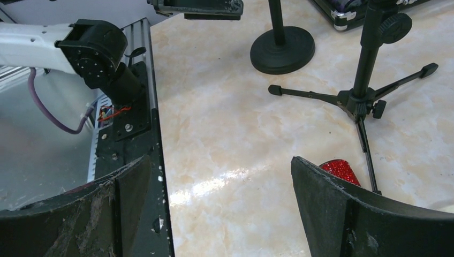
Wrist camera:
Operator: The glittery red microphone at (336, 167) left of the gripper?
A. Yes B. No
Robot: B. No
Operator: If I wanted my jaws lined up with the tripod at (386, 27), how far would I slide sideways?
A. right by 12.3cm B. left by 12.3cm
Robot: A. right by 12.3cm
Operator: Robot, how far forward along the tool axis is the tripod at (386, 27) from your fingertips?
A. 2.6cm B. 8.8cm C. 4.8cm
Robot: B. 8.8cm
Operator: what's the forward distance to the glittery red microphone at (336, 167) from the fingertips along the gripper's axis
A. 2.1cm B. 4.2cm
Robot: B. 4.2cm
